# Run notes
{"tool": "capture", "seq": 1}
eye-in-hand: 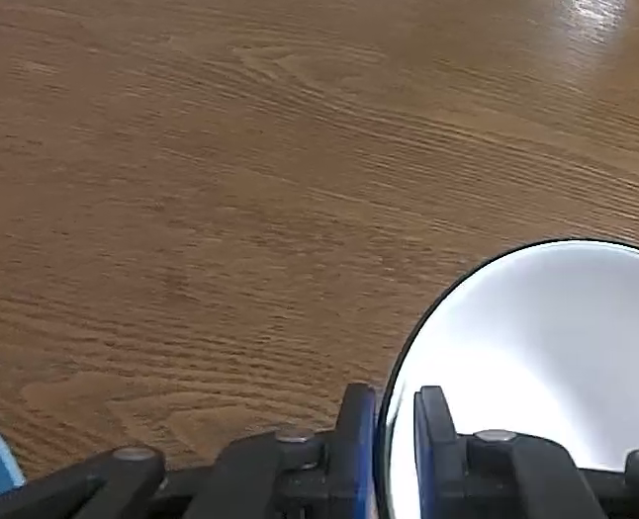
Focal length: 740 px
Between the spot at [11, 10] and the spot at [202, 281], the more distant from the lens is the spot at [11, 10].
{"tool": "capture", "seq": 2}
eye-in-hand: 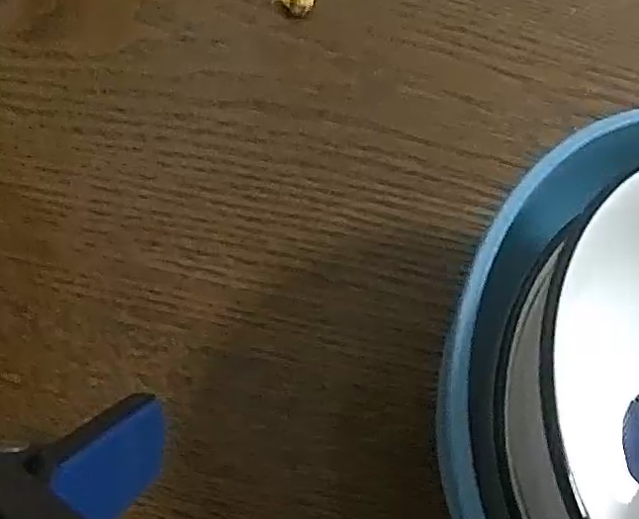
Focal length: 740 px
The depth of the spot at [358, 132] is 23.4 centimetres.
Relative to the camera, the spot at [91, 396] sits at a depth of 19.5 centimetres.
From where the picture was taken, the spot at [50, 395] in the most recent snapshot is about 19.3 centimetres away.
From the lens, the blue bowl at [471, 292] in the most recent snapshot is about 14.3 centimetres away.
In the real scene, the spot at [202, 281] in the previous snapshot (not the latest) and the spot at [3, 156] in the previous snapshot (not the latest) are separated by 13.3 centimetres, point to point.
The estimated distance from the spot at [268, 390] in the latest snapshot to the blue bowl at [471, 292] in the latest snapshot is 8.0 centimetres.
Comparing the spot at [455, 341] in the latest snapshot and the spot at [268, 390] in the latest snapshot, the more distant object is the spot at [268, 390] in the latest snapshot.
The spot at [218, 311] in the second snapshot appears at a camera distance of 20.8 centimetres.
